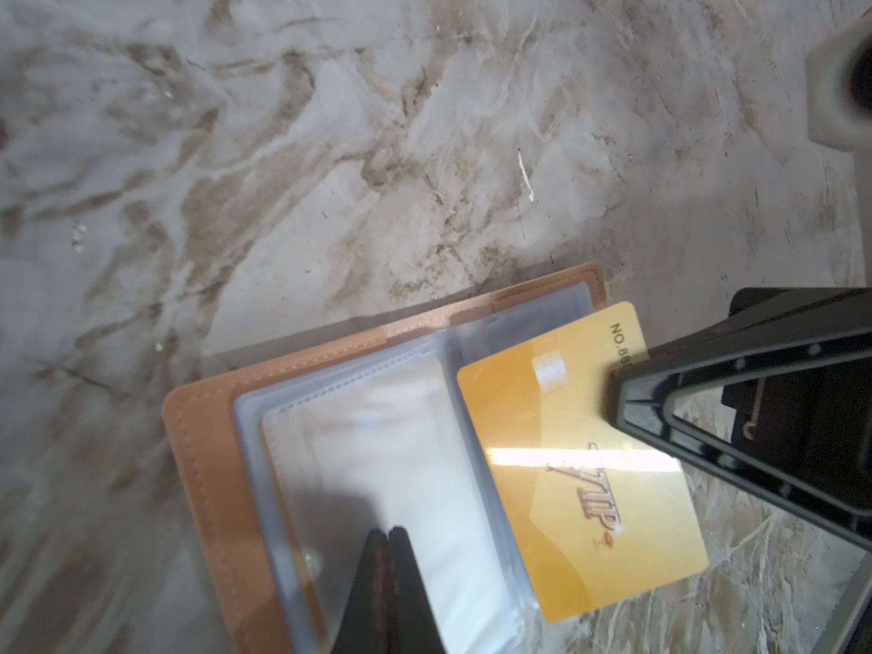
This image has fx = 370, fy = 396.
(1) If the image centre were the origin and the x-axis pointed left, would the open holder at 204,453's x value be positive or negative?
Solution: Positive
(2) Counting pixel columns from the left edge, does the open holder at 204,453 come before the middle column?
Solution: Yes
